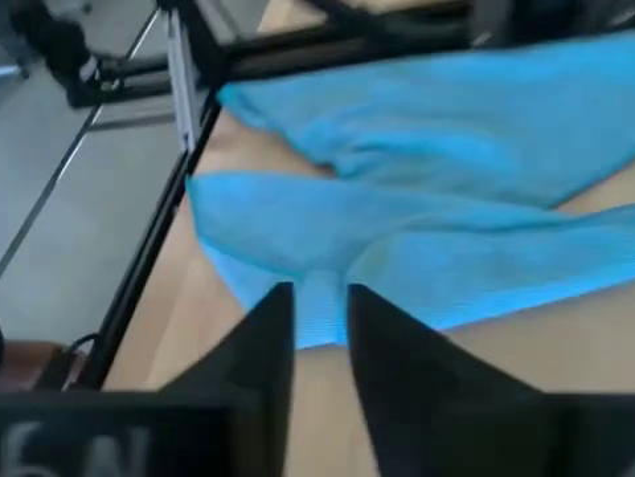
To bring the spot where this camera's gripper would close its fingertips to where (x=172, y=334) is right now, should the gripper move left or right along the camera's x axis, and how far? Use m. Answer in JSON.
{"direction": "left", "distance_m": 0.130}

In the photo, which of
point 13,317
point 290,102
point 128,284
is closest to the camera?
point 128,284

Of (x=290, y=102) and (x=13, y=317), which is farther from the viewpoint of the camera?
(x=13, y=317)

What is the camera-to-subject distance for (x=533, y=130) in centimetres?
36.3

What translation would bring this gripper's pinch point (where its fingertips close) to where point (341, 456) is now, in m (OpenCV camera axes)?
(0.015, 0.124, 0.172)

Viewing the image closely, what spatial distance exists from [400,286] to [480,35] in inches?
10.43

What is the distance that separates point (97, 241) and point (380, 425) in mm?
1910

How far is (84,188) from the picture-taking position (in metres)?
1.987

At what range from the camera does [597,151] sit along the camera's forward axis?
1.115 ft

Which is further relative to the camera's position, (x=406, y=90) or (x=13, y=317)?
(x=13, y=317)

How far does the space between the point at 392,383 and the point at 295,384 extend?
0.255 m

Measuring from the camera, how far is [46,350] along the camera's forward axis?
35.9cm

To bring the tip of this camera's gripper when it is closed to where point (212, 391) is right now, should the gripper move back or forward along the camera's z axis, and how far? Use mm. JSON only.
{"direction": "back", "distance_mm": 53}

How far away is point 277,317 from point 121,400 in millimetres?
53

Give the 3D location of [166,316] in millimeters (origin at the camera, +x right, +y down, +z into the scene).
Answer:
(-141, 72, 387)

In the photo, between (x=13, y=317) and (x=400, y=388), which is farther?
(x=13, y=317)

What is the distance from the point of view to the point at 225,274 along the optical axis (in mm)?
380

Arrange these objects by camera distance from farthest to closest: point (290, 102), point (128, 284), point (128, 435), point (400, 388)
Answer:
point (290, 102) → point (128, 284) → point (400, 388) → point (128, 435)

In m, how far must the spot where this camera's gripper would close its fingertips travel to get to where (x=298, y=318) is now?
0.212

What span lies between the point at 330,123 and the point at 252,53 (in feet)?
0.635

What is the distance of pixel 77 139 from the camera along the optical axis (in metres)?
2.261

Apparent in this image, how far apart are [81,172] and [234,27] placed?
6.117 ft

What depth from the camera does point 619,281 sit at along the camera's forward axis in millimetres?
283

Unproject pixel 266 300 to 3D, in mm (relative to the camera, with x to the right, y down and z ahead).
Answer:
(-11, 13, 94)

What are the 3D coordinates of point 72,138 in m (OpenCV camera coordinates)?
(-1.382, -0.563, 2.285)

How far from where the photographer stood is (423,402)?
0.214 ft

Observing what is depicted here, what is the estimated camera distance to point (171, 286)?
404mm
